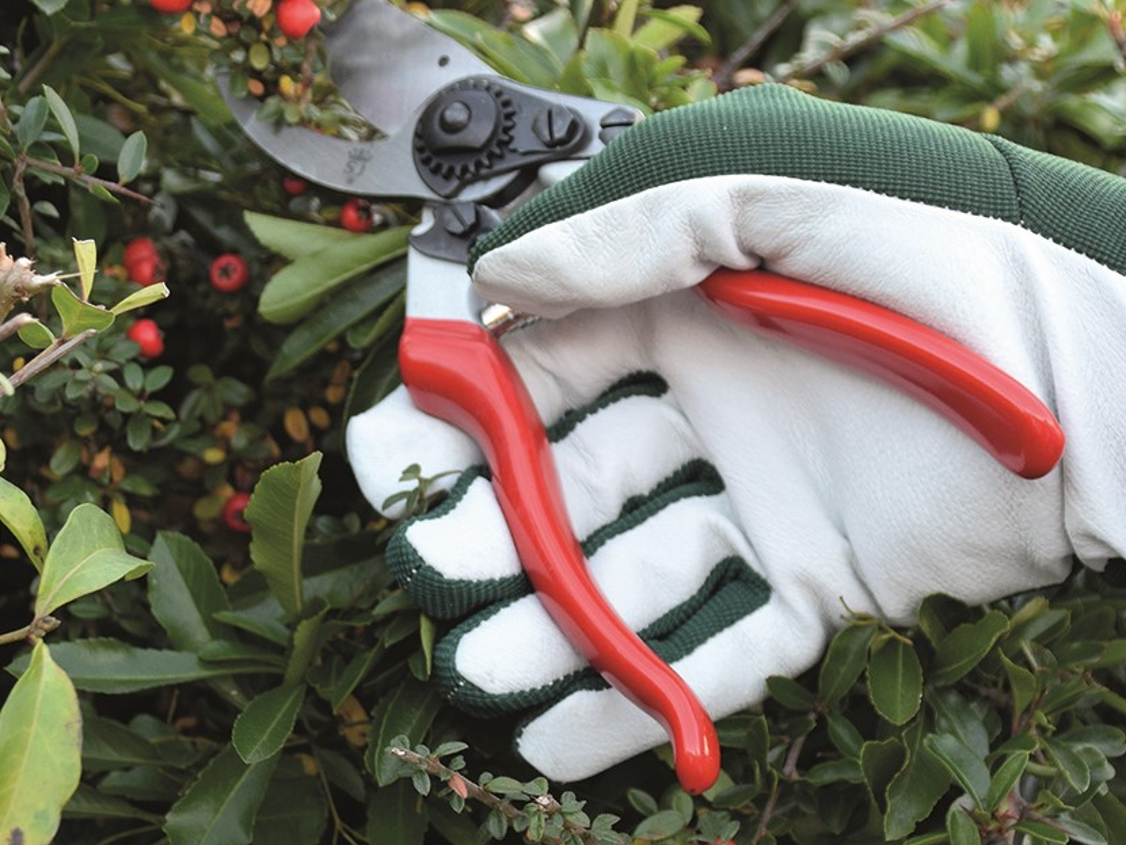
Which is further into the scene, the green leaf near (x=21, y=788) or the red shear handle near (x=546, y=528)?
the red shear handle
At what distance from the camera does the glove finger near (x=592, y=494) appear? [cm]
50.6 cm
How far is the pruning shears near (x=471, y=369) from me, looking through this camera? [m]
0.492 m
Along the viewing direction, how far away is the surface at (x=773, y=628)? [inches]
19.3 in
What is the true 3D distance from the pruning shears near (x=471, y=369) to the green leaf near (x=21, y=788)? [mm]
139 mm
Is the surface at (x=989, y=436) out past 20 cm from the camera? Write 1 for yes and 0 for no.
1
